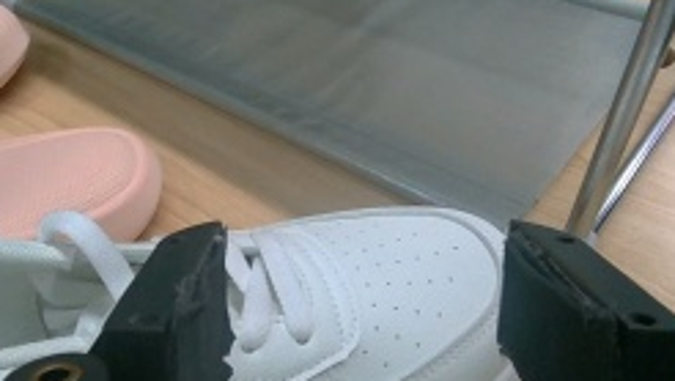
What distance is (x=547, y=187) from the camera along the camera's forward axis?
0.309 metres

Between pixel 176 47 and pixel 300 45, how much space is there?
8.7cm

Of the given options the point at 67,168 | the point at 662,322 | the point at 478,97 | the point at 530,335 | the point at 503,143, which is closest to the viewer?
the point at 662,322

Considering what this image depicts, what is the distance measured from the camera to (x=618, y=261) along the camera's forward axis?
0.274 meters

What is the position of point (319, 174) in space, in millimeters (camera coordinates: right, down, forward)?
(-10, -8, 323)

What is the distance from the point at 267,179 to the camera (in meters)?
0.321

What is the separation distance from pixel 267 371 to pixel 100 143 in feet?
0.625

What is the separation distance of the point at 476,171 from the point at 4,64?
0.982 feet

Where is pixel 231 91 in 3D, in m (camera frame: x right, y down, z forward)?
(-0.067, -0.062, 0.381)

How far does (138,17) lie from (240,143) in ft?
0.602

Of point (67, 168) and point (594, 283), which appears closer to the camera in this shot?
point (594, 283)

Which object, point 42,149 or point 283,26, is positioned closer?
point 42,149

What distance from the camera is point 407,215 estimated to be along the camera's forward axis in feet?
0.734

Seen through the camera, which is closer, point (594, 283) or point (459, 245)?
point (594, 283)

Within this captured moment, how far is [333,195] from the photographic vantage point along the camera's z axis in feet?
1.019

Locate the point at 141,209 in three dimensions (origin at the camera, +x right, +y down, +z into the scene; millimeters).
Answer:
(-93, 9, 279)

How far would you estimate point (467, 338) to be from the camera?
0.185m

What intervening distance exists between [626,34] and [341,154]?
229mm

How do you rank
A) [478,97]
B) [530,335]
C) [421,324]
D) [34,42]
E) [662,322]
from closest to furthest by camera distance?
1. [662,322]
2. [530,335]
3. [421,324]
4. [478,97]
5. [34,42]

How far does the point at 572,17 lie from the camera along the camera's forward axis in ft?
1.432

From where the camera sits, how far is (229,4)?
47.0 centimetres

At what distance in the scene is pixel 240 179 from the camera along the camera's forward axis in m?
0.322
